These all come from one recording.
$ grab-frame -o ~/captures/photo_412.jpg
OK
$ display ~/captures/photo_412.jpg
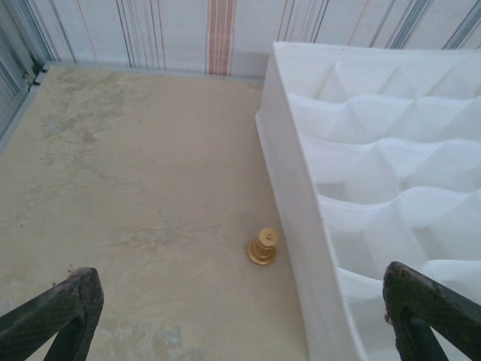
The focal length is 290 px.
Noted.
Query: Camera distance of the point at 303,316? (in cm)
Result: Looking through the camera, the point at 303,316 is about 26.6 centimeters away.
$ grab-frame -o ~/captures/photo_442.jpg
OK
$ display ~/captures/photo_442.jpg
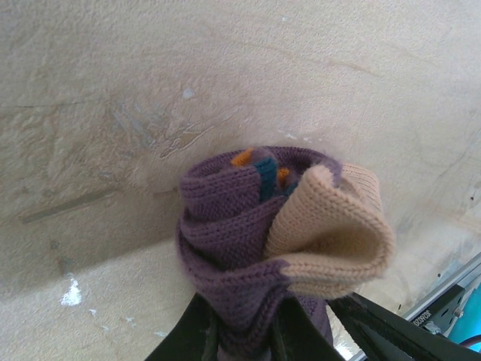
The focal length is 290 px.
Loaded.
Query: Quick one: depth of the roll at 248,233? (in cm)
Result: In camera coordinates, the roll at 248,233 has a depth of 7.6 centimeters.
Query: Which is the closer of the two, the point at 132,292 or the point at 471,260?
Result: Between the point at 132,292 and the point at 471,260, the one more in the foreground is the point at 132,292.
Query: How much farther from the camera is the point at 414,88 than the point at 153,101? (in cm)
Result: The extra depth of the point at 414,88 over the point at 153,101 is 7.1 centimeters.
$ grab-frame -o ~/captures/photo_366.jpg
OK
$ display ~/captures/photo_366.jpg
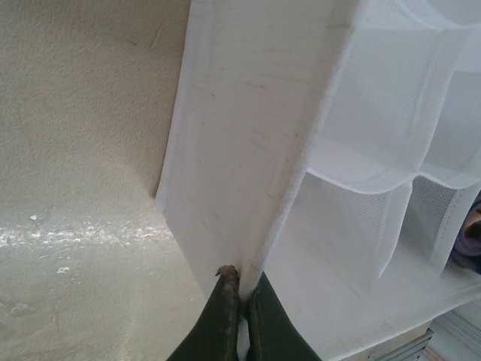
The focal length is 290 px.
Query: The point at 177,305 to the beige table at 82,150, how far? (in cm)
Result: The distance separating the point at 177,305 and the beige table at 82,150 is roughly 13.2 centimeters.
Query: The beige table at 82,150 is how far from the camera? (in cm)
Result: The beige table at 82,150 lies at roughly 13.7 centimeters from the camera.
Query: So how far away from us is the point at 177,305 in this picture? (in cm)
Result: The point at 177,305 sits 21.2 centimeters from the camera.
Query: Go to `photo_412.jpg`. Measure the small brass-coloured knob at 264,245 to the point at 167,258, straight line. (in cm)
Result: The direct distance between the small brass-coloured knob at 264,245 and the point at 167,258 works out to 9.8 centimeters.
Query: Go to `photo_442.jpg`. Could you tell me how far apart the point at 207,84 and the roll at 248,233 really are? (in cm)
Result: In the real scene, the point at 207,84 and the roll at 248,233 are separated by 4.9 centimeters, point to point.
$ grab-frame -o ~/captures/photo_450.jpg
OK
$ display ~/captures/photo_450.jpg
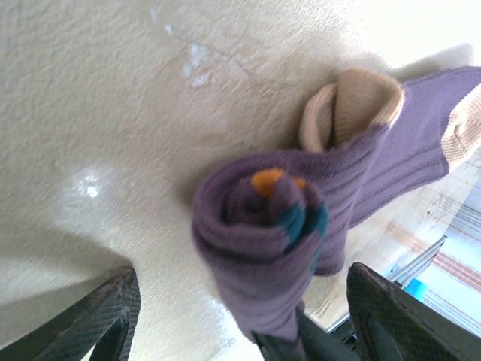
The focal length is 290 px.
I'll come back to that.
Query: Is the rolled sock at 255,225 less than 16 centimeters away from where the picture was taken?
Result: yes
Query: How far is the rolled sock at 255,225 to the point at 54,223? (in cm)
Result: The rolled sock at 255,225 and the point at 54,223 are 5.1 centimeters apart.
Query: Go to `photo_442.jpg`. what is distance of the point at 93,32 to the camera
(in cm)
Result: From the lens, the point at 93,32 is about 7.2 centimeters away.
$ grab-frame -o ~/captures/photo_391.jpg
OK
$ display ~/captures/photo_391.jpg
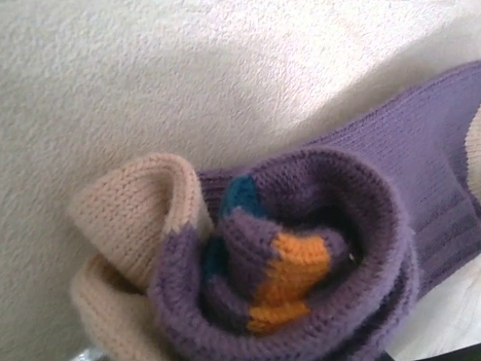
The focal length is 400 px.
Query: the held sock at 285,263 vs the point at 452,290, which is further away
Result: In this photo, of the held sock at 285,263 and the point at 452,290, the more distant one is the point at 452,290.
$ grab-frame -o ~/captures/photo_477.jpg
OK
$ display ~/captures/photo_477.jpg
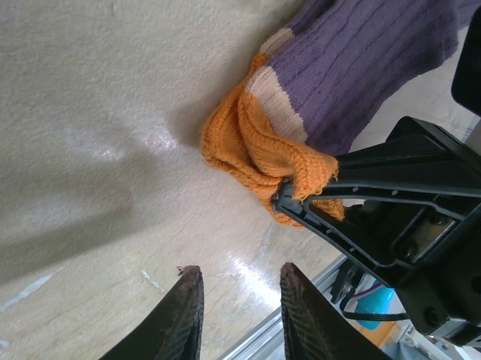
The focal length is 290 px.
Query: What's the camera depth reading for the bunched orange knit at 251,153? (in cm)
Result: The distance between the camera and the bunched orange knit at 251,153 comes out to 10.6 centimeters.
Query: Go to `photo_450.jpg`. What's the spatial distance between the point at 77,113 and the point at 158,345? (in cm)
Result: The real-world distance between the point at 77,113 and the point at 158,345 is approximately 10.5 centimeters.
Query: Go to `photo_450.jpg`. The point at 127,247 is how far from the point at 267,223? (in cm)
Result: distance from the point at 267,223 to the point at 127,247 is roughly 4.4 centimeters
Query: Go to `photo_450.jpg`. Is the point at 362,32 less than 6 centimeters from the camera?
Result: no
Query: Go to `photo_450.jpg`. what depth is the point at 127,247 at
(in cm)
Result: From where the picture was taken, the point at 127,247 is about 9.0 centimeters away.
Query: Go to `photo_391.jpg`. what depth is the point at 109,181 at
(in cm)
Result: Looking through the camera, the point at 109,181 is about 7.0 centimeters away.
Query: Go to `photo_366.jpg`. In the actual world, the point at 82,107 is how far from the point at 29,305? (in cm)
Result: Going straight from the point at 82,107 to the point at 29,305 covers 11.1 centimeters.
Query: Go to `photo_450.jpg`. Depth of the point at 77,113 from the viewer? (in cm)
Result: The z-distance from the camera to the point at 77,113 is 6.4 centimeters.
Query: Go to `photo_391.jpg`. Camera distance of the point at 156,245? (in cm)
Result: The image puts the point at 156,245 at a depth of 7.1 centimeters.
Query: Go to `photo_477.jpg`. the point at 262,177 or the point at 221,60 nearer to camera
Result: From the camera's viewpoint, the closer of the point at 262,177 and the point at 221,60 is the point at 221,60.
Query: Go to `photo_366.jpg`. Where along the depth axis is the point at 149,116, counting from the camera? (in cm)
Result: The distance between the camera and the point at 149,116 comes out to 14.6 centimeters.
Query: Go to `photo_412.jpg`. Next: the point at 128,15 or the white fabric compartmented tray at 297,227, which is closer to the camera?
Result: Between the point at 128,15 and the white fabric compartmented tray at 297,227, the one more in the foreground is the white fabric compartmented tray at 297,227.
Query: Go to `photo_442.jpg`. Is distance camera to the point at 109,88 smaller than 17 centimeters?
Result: yes
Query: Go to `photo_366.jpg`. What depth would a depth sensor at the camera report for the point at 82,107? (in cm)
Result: The camera sees the point at 82,107 at a depth of 12.9 centimeters.
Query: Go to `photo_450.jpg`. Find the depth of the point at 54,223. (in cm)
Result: By my estimate, the point at 54,223 is 7.2 centimeters from the camera.
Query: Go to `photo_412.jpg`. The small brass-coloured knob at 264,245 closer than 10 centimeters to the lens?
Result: no
